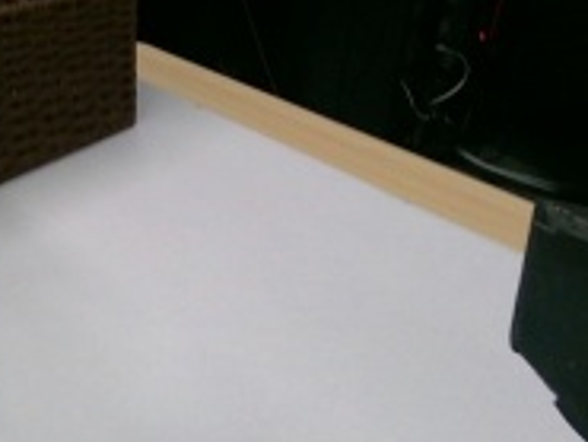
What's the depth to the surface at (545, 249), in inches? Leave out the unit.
3.8
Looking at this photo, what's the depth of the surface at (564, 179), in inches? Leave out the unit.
66.0
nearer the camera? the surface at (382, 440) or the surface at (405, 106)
surface at (382, 440)
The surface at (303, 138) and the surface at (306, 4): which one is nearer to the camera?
surface at (303, 138)
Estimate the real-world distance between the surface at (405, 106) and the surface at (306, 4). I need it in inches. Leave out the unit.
14.1
